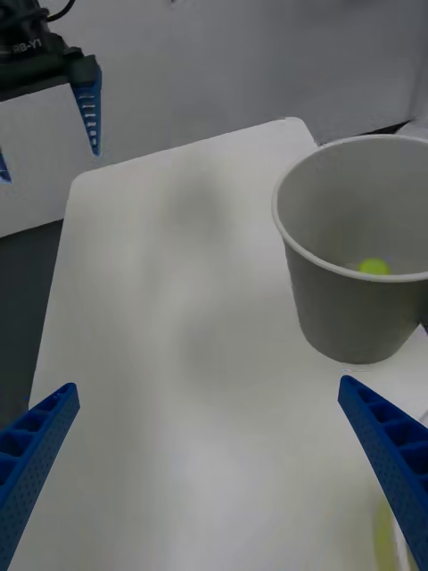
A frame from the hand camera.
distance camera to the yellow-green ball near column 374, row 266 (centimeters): 49.5
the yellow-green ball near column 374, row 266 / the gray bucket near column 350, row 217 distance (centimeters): 7.9
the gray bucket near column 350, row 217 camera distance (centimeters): 47.8
